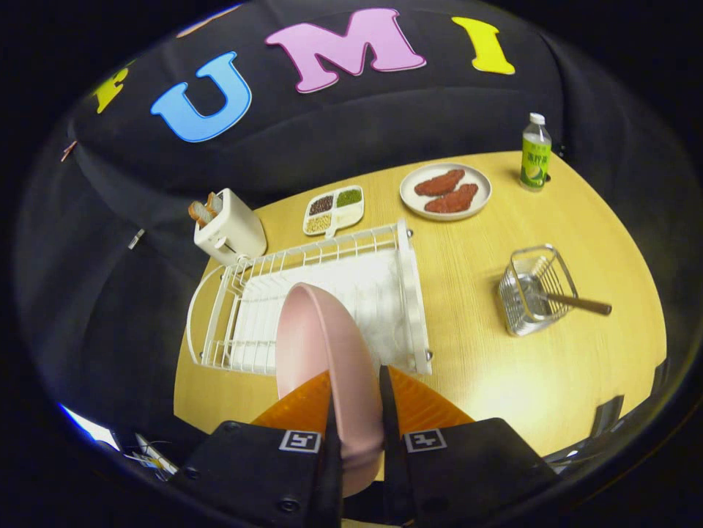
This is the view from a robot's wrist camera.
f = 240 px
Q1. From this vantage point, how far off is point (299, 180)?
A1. 72 cm

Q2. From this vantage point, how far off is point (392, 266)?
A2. 41 cm

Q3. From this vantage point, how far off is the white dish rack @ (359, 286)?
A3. 41 cm

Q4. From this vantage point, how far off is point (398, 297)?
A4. 38 cm

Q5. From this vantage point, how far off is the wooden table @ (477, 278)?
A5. 36 cm

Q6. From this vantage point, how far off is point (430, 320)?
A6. 34 cm

